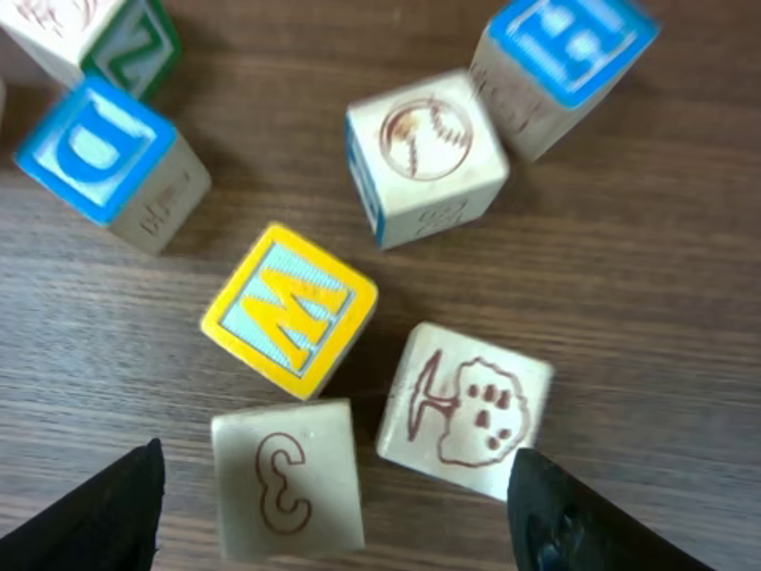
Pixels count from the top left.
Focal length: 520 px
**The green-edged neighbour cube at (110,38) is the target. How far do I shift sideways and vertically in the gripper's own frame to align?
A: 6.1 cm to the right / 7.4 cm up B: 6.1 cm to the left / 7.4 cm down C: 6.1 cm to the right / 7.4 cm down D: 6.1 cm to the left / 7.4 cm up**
D

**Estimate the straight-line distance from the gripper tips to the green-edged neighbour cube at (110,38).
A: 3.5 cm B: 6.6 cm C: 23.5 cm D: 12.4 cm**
D

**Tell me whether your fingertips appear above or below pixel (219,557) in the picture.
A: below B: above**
B

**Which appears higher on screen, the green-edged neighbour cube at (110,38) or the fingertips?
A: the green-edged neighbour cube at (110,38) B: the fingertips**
A

